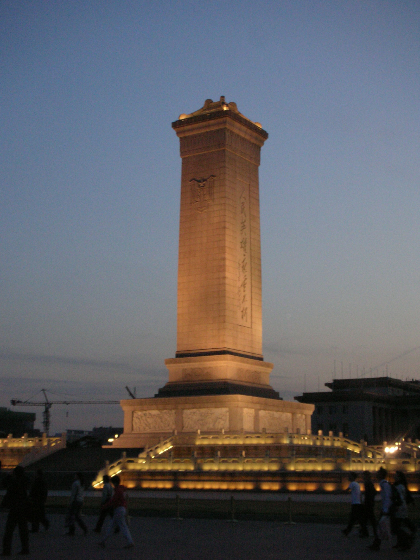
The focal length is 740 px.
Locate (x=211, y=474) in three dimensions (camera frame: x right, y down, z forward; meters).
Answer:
(0.06, 7.87, 30.00)

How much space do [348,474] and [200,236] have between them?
20167mm

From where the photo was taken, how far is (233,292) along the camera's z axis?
4375 cm

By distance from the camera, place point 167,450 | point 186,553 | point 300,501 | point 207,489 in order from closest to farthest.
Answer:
point 186,553, point 300,501, point 207,489, point 167,450

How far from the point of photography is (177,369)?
4344cm

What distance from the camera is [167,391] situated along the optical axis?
4266 centimetres

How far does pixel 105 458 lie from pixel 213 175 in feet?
59.3

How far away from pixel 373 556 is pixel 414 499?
11.7 metres

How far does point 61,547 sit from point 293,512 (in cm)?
792

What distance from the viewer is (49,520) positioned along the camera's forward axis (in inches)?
795

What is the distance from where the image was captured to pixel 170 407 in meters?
41.4

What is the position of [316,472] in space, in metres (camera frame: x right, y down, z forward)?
(4.08, 7.37, 28.42)

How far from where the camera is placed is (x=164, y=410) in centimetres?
4169

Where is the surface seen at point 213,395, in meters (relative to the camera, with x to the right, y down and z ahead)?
(0.17, 6.29, 40.34)

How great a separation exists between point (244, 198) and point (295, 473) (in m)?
21.4

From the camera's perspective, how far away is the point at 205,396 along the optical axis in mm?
40531

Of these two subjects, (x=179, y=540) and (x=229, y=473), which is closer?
(x=179, y=540)

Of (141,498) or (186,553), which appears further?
(141,498)

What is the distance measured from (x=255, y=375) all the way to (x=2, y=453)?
14.9m

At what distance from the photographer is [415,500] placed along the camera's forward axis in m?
24.8

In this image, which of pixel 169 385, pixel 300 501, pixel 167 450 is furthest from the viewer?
pixel 169 385

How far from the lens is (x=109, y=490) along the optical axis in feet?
55.0

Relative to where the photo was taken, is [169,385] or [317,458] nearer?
[317,458]
